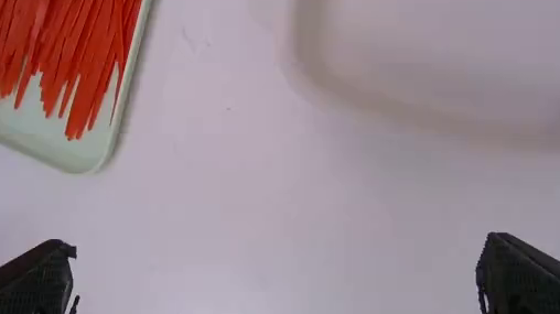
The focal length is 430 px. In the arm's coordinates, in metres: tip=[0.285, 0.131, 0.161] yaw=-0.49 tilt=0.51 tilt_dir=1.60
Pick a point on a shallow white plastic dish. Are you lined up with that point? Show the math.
Shallow white plastic dish: pixel (24, 130)
Spot straight below the gripper: (359, 151)
Offset right in the picture: about -0.271 m
Offset up in the picture: about 0.011 m
Picture right, in the arm's axes = (cos(yaw), sin(yaw)) = (cos(-0.49), sin(-0.49)) = (0.882, -0.471)
Picture up, in the arm's axes = (-sin(yaw), cos(yaw)) = (0.471, 0.882)
Move = offset right * picture right + offset up * picture up = -0.271 * (0.882, -0.471) + 0.011 * (0.471, 0.882) = (-0.234, 0.137) m
Goal = tip + move = (0.285, 0.131) + (-0.234, 0.137) = (0.051, 0.268) m
Distance to move = sqrt((-0.234)^2 + 0.137^2) = 0.271 m
Lined up (within 0.02 m)? 0.271 >= 0.02, so no
